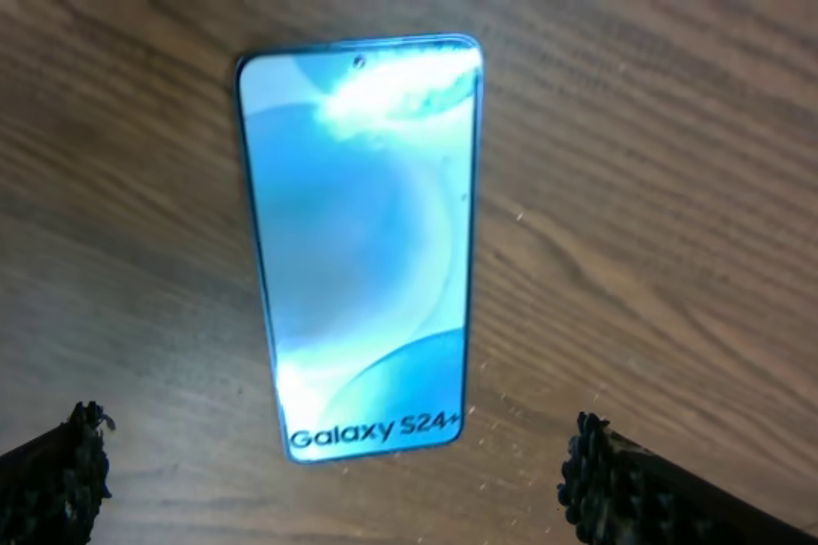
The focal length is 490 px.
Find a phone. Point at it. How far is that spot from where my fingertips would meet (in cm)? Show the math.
Where the fingertips would meet: at (337, 447), depth ~ 9.5 cm
Phone: at (359, 108), depth ~ 15.0 cm
Ahead = object depth - fingertip depth = 15.0 - 9.5 = 5.5 cm
Right of the fingertips ~ 0.6 cm
Down from the fingertips ~ -8.4 cm
Total distance = sqrt(ahead**2 + right**2 + down**2) = sqrt(5.5**2 + 0.6**2 + (-8.4)**2) = 10.1 cm
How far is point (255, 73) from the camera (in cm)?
14.2
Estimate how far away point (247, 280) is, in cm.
17.7
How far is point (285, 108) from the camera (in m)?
0.147
